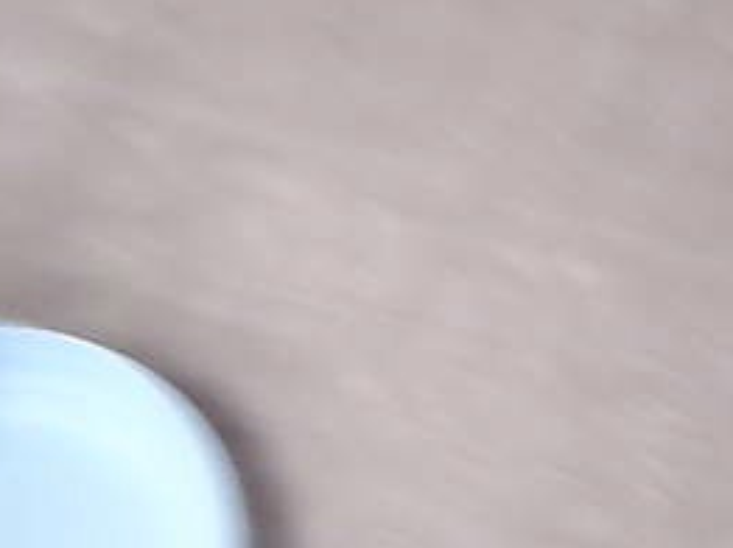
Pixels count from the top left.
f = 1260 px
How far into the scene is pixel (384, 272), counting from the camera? 44.7cm.
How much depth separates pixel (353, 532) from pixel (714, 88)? 9.1cm.
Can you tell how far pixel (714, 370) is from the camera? 39.8cm.
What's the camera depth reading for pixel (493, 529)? 37.7cm.
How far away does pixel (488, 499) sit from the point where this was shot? 38.4cm.
